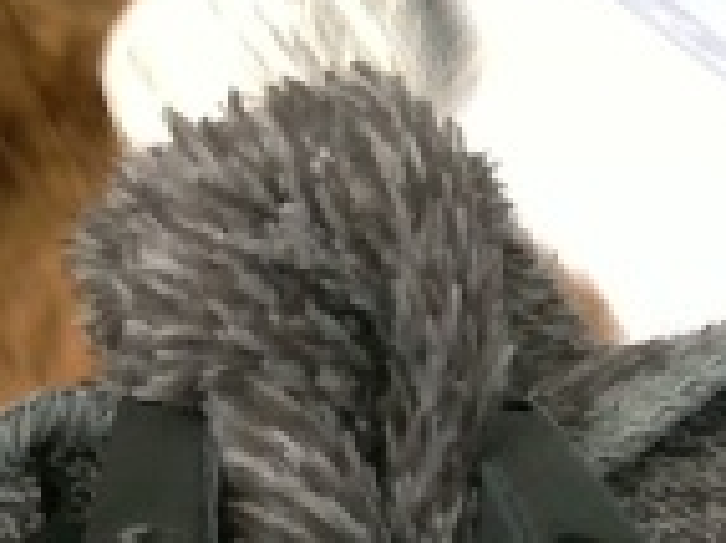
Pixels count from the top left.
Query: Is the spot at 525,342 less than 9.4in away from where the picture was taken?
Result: Yes
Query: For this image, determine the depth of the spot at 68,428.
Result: Roughly 9.3cm
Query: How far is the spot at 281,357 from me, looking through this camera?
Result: Roughly 9.0cm
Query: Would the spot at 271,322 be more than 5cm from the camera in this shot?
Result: Yes
